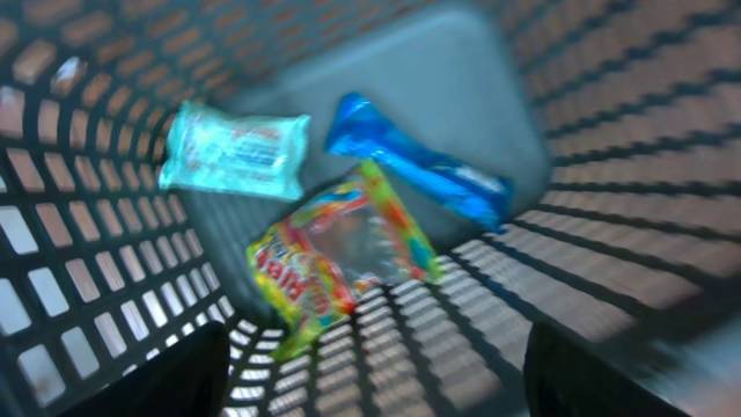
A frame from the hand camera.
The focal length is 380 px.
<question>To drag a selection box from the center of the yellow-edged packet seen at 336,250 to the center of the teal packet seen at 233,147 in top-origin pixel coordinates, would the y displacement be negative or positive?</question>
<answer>negative</answer>
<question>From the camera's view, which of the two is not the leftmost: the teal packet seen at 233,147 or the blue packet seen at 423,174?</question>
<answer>the blue packet</answer>
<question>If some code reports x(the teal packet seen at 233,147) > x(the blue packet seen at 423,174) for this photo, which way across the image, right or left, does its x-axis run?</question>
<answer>left</answer>
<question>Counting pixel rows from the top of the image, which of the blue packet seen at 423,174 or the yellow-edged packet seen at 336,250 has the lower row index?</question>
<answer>the blue packet</answer>
